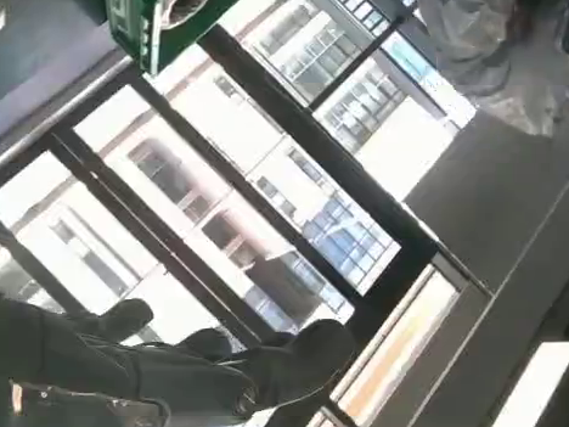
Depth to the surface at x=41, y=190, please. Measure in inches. 114.5 inches
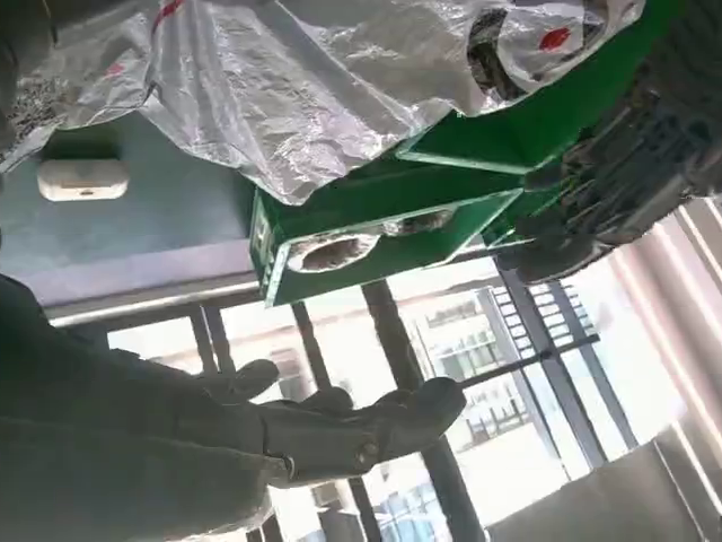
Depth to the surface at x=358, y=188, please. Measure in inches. 26.9 inches
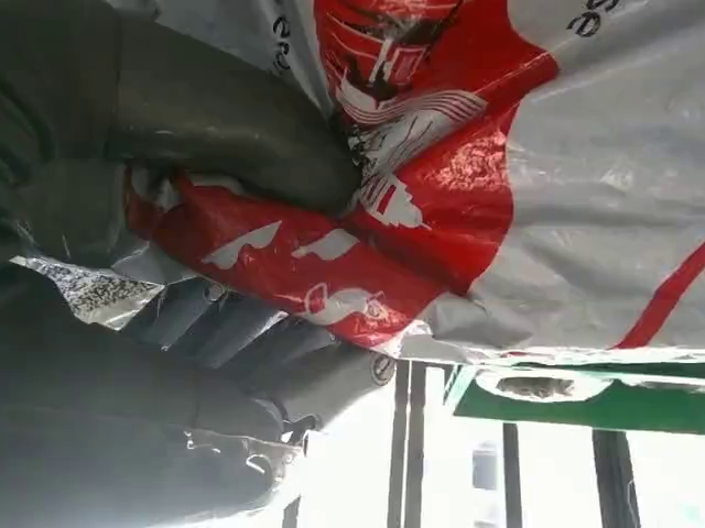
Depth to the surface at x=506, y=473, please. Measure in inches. 107.6 inches
